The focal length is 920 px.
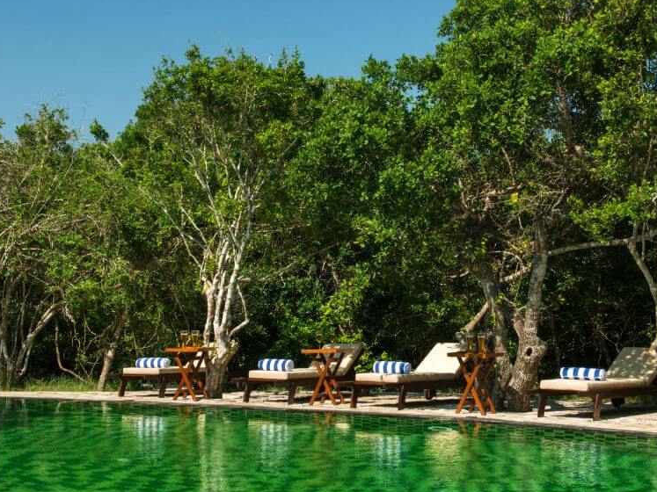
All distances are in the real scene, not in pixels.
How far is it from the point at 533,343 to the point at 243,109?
697 centimetres

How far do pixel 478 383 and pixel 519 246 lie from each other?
8.04ft

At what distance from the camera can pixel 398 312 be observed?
19.1 metres

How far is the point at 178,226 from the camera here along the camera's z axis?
18700 millimetres

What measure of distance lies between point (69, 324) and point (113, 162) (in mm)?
6565

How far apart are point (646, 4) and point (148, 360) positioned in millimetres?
11129

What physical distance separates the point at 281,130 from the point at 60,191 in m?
6.17

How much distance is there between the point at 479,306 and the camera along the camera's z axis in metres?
18.2

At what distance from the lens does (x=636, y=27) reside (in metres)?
13.3

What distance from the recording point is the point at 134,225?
19.1 m

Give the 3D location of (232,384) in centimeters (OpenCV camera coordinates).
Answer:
(-207, 302, 2049)

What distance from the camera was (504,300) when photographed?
628 inches

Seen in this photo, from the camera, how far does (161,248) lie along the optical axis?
64.8 ft

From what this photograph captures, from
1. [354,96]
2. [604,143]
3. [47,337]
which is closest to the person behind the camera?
[604,143]

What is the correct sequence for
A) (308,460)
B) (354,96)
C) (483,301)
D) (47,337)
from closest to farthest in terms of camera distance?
(308,460), (354,96), (483,301), (47,337)

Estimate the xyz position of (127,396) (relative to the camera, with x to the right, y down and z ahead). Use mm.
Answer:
(-3835, 2885, 18158)

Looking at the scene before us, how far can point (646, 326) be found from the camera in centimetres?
1698

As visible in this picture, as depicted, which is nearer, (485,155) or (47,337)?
(485,155)

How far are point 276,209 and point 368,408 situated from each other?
4727mm

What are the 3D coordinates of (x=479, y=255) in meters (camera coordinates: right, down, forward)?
(2.49, 0.15, 15.06)

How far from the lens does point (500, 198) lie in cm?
1506
